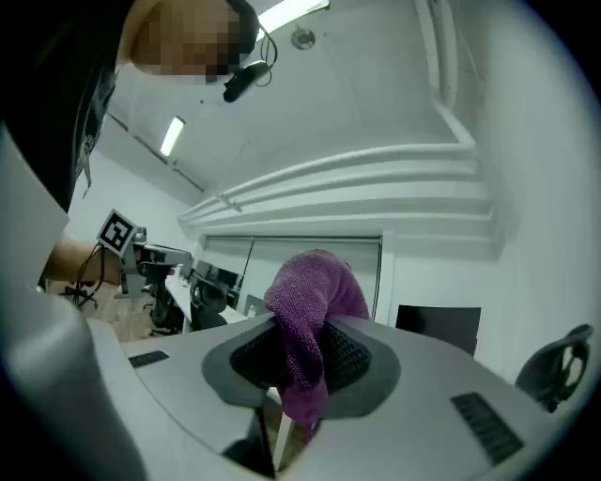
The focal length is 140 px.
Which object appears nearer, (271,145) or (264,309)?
(264,309)

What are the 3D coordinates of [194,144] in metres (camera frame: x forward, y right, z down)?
(2.126, -2.195, -1.920)

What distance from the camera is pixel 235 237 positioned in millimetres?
2373

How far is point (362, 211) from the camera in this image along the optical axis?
1.294m

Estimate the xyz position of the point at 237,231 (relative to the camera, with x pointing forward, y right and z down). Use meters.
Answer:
(2.125, -1.054, -0.122)

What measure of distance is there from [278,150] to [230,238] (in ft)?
5.758

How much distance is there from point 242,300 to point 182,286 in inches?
36.93

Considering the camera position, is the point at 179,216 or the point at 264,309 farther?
the point at 179,216

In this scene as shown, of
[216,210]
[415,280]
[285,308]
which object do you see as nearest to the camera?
[285,308]

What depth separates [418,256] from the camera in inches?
35.70

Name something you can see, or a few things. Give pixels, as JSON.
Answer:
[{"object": "purple knitted cloth", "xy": [315, 291]}]

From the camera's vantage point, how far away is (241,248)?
217.3 centimetres

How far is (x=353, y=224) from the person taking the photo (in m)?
1.239

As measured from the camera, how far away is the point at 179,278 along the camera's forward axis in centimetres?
196.5

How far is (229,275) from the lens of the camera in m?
2.088

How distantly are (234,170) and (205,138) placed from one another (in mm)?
869

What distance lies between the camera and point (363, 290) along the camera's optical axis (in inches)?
46.66

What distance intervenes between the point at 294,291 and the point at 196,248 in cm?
345.0
